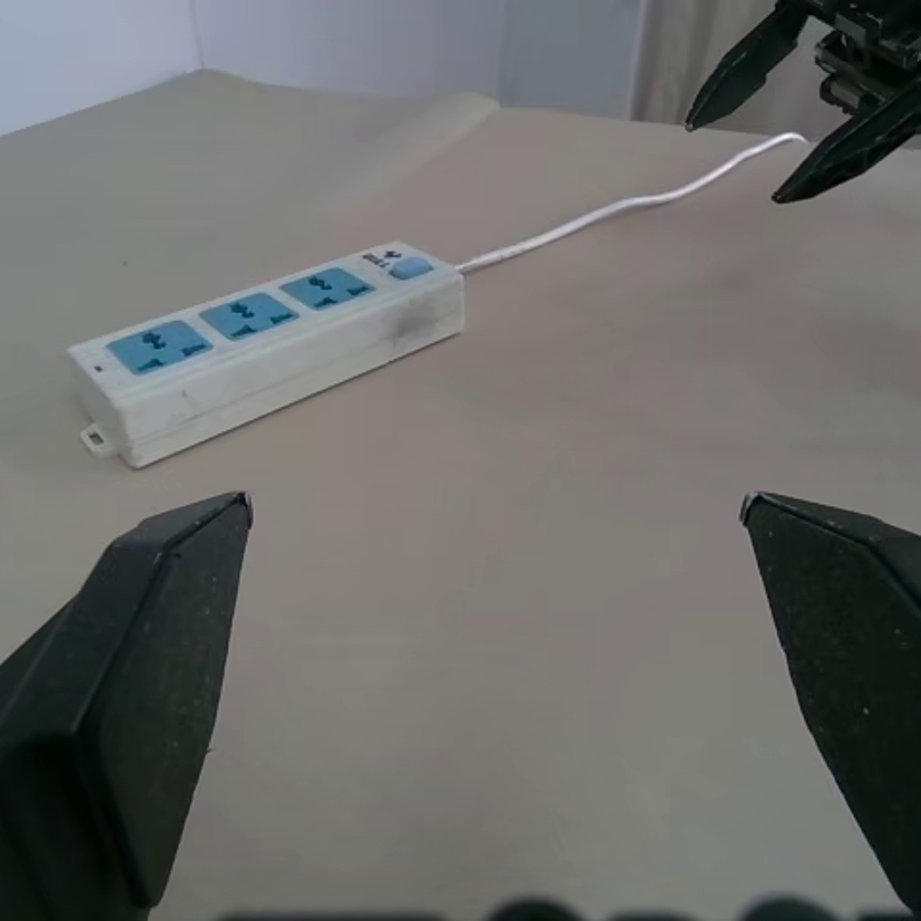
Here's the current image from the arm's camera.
The gripper is over the power strip and must go to the blue switch. Which way across the image should it move, right or left? right
Would the horizontal pixel coordinate of the centre be larger than that of the power strip? yes
